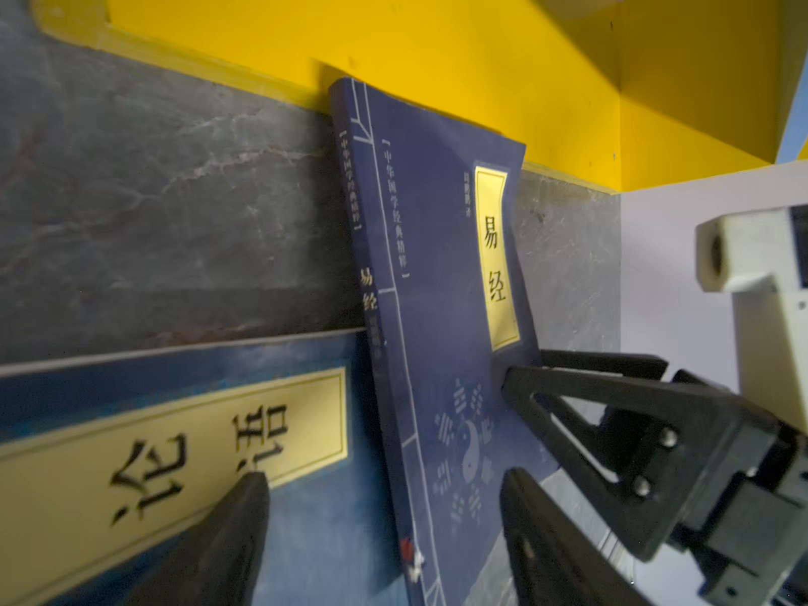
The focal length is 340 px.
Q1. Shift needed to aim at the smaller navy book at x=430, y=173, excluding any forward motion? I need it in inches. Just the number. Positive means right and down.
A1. [+1.0, -2.6]

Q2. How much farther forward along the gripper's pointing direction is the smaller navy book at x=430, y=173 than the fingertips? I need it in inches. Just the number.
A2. 3.7

